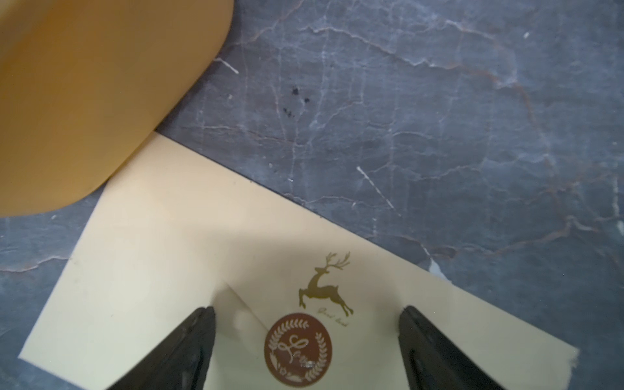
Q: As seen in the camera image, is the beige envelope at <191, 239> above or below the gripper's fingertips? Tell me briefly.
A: In the camera image, the beige envelope at <191, 239> is above the gripper's fingertips.
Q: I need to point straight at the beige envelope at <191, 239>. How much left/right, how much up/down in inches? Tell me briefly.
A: Slide 2.1 inches left and 1.0 inches up.
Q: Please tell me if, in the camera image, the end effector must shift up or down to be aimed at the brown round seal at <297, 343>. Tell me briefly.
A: Down, in the image.
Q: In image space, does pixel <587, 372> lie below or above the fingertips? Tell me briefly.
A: Pixel <587, 372> appears below the fingertips in the 2D image.
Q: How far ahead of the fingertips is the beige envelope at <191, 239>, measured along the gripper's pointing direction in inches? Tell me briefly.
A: The beige envelope at <191, 239>: 0.7 inches.
